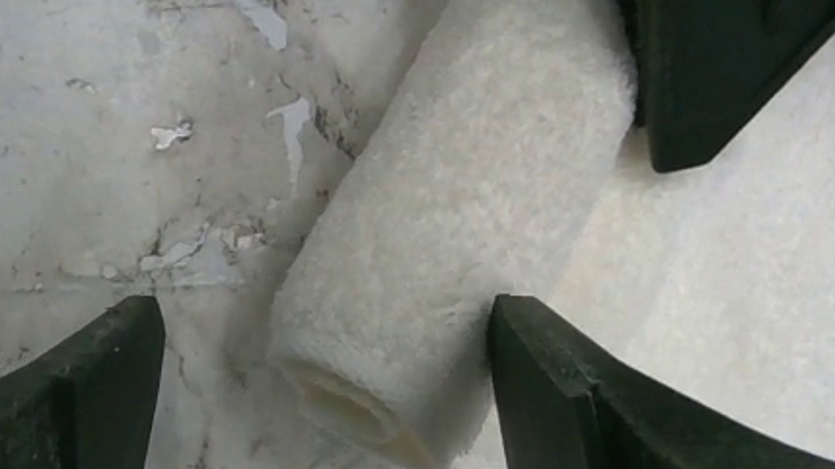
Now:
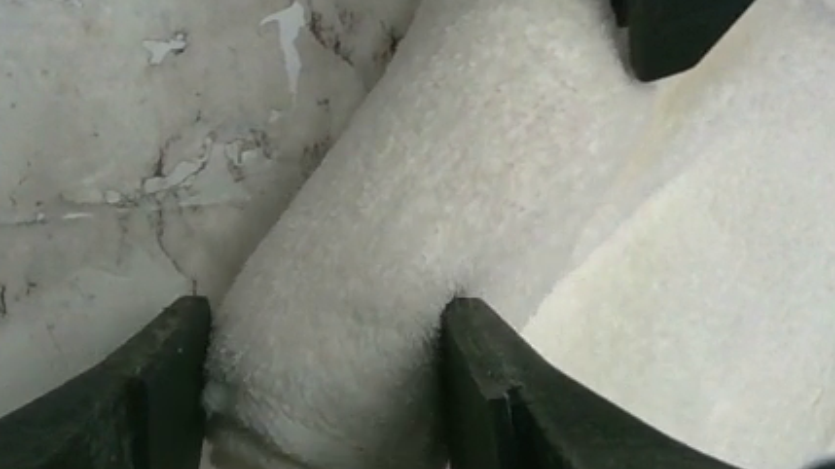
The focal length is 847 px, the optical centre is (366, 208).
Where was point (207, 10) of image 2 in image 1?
[214, 102]
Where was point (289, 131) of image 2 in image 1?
[286, 219]
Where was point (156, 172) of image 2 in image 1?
[153, 251]
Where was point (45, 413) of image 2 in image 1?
on the gripper
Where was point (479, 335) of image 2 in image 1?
on the gripper
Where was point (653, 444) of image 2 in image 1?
on the gripper
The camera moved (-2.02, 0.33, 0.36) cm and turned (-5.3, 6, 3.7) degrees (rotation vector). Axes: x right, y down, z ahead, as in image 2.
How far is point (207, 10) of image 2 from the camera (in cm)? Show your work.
Match in image 1: (214, 102)
Lens distortion: small
With the camera's turn undone = (214, 102) rotated by (5.3, -6, -3.7) degrees = (108, 31)
Parallax in x = 108 - 207 = -99 px
Pixels from centre = 108 - 366 = -258 px
Depth = (focal length * move right - pixels from centre * move ahead) / parallax = (847 * (-2.02) - (-258) * 0.36) / (-99) = (-1710.94 - (-92.88)) / (-99) = -1618.06 / (-99) = 16.3 cm
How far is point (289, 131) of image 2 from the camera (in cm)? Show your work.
Match in image 1: (286, 219)
Lens distortion: small
With the camera's turn undone = (286, 219) rotated by (5.3, -6, -3.7) degrees = (193, 148)
Parallax in x = 193 - 289 = -96 px
Pixels from centre = 193 - 366 = -173 px
Depth = (focal length * move right - pixels from centre * move ahead) / parallax = (847 * (-2.02) - (-173) * 0.36) / (-96) = (-1710.94 - (-62.28)) / (-96) = -1648.66 / (-96) = 17.2 cm
